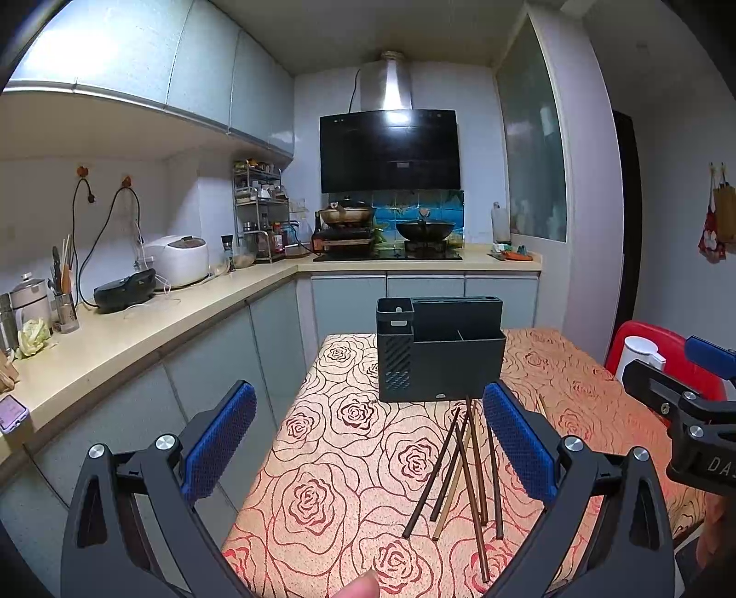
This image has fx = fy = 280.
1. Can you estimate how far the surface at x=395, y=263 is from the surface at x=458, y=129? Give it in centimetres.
107.0 cm
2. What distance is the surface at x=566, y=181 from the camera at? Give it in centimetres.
83.7 cm
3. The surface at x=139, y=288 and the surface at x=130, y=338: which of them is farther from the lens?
the surface at x=139, y=288
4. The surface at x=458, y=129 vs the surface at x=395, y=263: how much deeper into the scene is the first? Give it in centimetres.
22.3 cm
